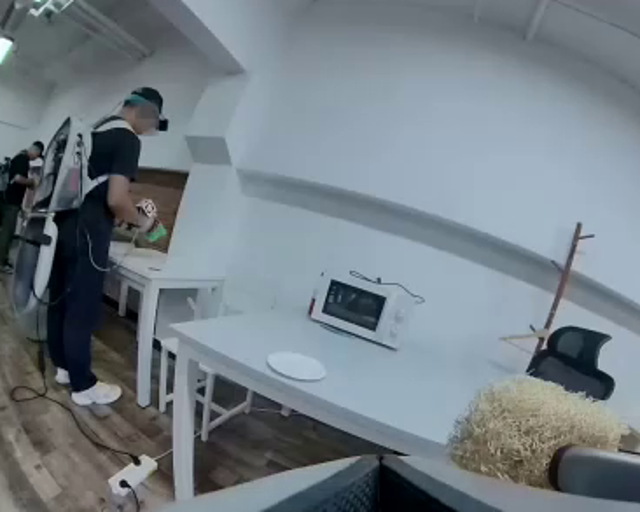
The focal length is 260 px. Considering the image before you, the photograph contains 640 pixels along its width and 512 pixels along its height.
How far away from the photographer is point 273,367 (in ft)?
1.878

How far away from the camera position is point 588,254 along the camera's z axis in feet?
3.412

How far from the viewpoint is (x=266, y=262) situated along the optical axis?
5.950ft

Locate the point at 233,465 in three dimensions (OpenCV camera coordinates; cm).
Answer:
(-45.6, 93.4, 98.0)

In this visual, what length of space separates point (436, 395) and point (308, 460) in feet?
2.997

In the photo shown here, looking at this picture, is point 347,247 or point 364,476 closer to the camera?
point 364,476

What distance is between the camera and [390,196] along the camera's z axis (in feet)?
4.799

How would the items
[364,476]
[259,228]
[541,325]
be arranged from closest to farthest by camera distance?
[364,476] < [541,325] < [259,228]

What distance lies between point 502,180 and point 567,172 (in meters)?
0.427

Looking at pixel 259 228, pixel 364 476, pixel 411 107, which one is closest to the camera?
pixel 364 476

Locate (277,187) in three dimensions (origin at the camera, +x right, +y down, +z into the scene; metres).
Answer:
(-0.293, -0.466, 1.874)

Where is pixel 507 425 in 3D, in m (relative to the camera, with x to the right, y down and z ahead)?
(0.089, 0.078, 0.087)

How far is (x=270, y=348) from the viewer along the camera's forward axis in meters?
0.705

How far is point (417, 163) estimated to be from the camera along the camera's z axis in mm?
1443

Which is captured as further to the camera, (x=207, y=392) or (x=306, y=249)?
(x=306, y=249)

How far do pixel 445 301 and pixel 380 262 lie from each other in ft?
1.466

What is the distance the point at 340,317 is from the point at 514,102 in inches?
64.98

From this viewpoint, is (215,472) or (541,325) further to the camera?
(541,325)

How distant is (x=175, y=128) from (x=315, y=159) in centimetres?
142.4

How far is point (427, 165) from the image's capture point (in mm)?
1422

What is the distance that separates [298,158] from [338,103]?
429mm

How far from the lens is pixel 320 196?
5.750ft

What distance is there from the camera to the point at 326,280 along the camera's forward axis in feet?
3.856
